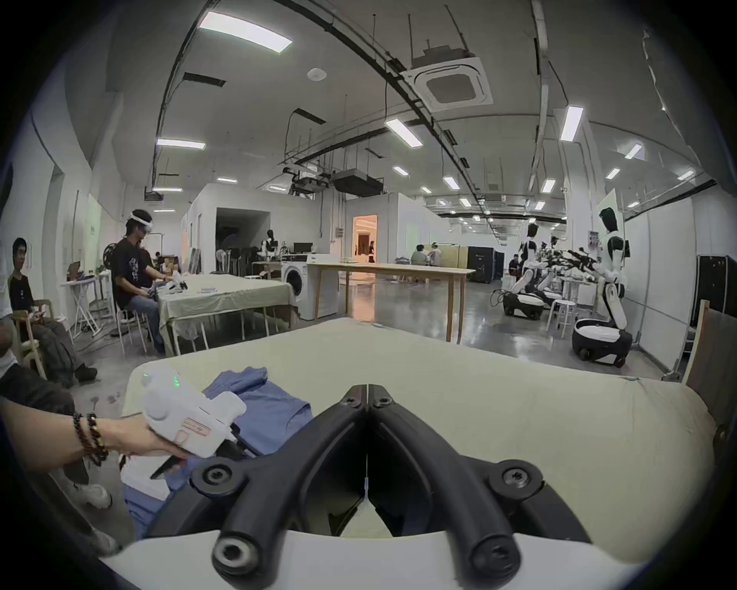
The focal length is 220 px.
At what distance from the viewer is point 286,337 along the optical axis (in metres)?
0.960

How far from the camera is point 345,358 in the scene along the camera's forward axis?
77.9cm

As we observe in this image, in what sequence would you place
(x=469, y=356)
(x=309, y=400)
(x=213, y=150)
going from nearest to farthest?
(x=309, y=400), (x=469, y=356), (x=213, y=150)

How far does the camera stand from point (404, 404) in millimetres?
514

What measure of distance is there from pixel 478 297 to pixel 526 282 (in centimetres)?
188.6

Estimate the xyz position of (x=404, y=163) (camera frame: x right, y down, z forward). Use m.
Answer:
(1.470, -5.498, 7.926)

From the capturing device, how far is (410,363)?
0.754 m

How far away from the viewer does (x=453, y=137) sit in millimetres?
5700

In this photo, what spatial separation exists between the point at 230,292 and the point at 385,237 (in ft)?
20.960

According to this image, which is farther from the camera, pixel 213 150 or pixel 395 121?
pixel 213 150

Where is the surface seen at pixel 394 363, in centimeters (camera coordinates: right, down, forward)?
(9.1, 24.5, 75.0)

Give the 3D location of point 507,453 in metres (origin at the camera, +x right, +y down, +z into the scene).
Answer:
(0.284, 0.325, 0.308)

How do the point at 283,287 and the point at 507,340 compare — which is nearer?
the point at 283,287

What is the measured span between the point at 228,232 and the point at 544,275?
966.4cm

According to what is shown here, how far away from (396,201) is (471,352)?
6.946 metres

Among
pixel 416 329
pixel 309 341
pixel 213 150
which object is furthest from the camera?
pixel 213 150

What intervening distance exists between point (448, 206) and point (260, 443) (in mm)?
9384

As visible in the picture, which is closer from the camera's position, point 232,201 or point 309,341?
point 309,341

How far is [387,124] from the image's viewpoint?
3.300m

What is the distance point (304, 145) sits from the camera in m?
6.515

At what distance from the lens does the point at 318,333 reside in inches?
40.79

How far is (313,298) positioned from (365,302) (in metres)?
1.610

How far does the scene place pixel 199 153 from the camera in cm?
526.5
